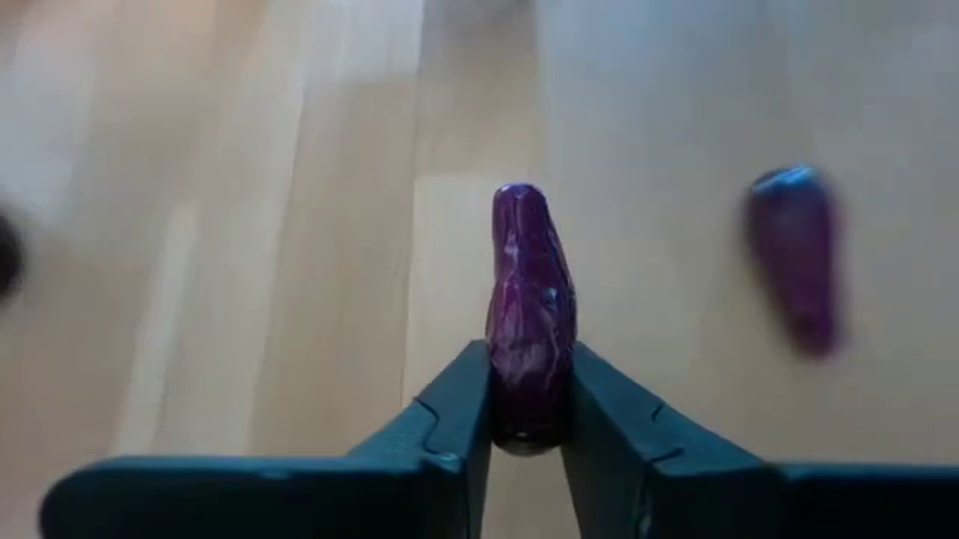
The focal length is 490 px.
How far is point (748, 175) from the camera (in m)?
0.167
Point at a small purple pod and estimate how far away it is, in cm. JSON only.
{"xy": [531, 306], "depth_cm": 9.6}
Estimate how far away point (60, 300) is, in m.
0.176
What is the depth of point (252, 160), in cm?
18.9
